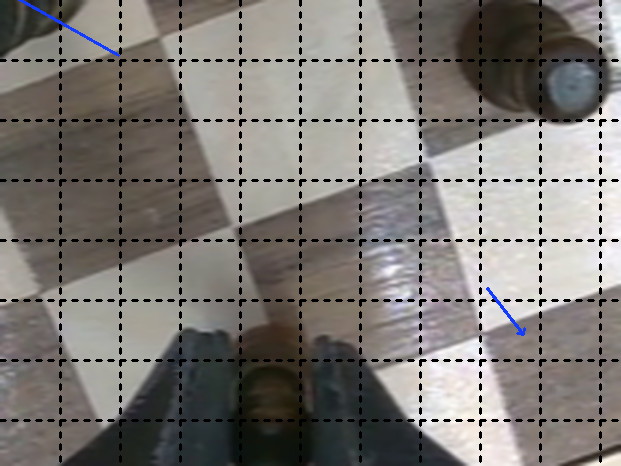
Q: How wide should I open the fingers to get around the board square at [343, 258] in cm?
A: 3.0 cm
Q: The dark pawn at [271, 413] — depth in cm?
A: 13.6 cm
